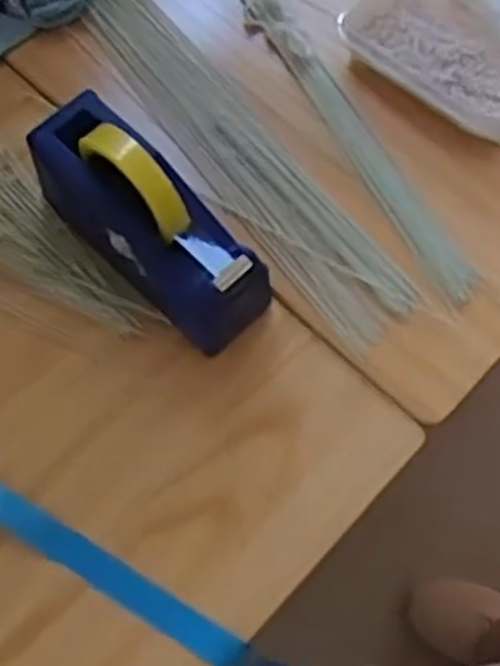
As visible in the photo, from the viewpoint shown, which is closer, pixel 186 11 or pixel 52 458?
pixel 52 458

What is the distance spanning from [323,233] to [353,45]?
0.169 meters

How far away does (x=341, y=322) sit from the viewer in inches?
28.46

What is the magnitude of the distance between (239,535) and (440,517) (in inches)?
22.15

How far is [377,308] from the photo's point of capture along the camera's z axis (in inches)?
28.40

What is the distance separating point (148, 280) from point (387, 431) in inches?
8.52

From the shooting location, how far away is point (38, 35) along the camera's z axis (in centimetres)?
80.4

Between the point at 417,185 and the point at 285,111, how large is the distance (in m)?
0.132

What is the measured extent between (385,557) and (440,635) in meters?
0.115

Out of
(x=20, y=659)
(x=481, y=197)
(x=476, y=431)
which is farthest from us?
(x=476, y=431)

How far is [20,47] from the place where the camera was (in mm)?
805

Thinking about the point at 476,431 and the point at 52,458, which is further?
the point at 476,431

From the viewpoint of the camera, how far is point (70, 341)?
0.715m

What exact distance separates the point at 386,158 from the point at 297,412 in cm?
23.7

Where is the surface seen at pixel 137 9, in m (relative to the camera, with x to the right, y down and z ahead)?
(-0.102, -0.294, 0.822)

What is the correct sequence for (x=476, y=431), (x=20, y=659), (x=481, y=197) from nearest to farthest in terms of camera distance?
(x=20, y=659), (x=481, y=197), (x=476, y=431)

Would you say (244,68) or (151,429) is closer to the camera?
(151,429)

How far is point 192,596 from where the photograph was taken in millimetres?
652

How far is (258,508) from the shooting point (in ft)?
2.245

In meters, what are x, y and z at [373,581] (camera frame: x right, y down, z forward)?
(0.157, 0.314, 1.147)

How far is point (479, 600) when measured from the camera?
3.676ft

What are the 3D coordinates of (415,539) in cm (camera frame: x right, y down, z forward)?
(21.3, 26.6, 116.3)

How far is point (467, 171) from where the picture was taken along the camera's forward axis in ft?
2.528
